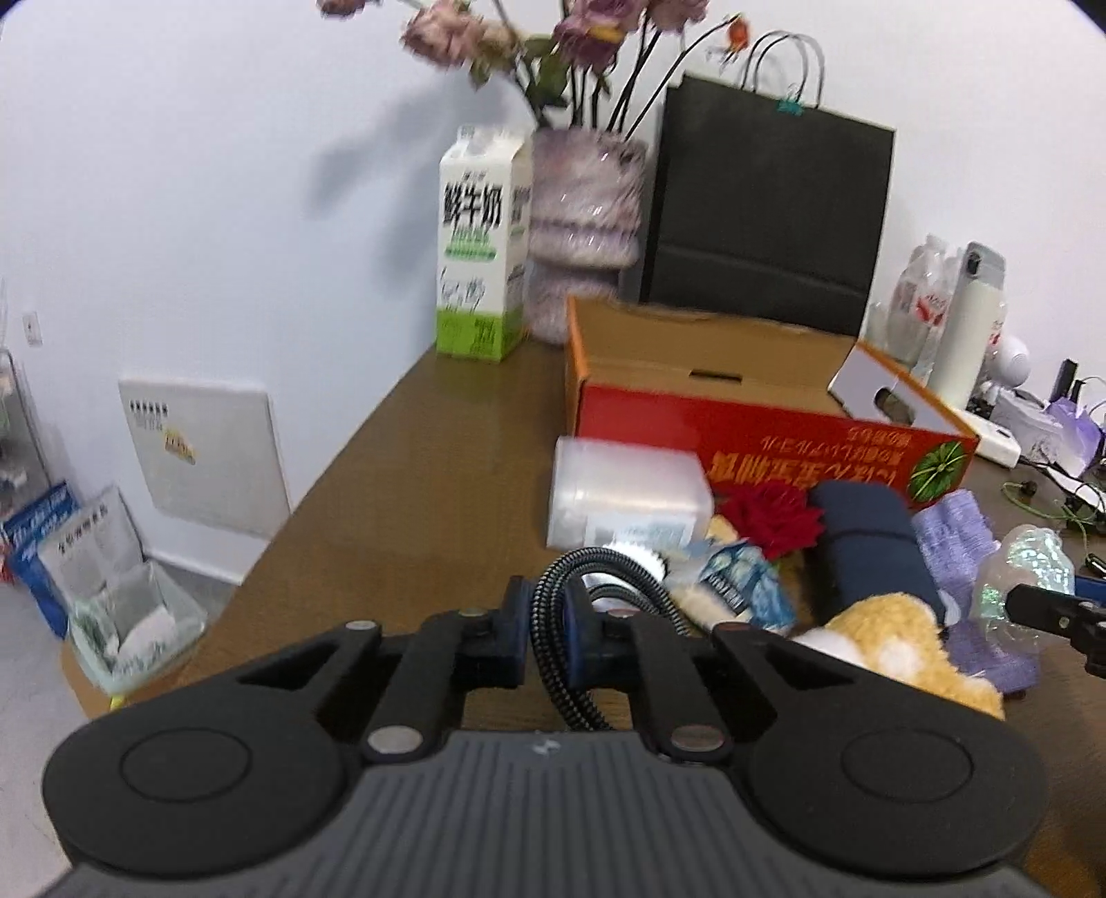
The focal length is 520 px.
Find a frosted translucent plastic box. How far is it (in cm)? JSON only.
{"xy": [612, 490], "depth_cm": 26.2}
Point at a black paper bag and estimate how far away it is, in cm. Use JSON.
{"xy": [769, 197], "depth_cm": 46.3}
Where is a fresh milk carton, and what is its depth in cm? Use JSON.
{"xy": [485, 170], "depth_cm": 41.3}
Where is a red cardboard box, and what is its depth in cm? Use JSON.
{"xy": [769, 366], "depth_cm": 51.5}
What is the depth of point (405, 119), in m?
0.545
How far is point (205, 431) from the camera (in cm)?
81.7
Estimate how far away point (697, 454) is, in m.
0.312
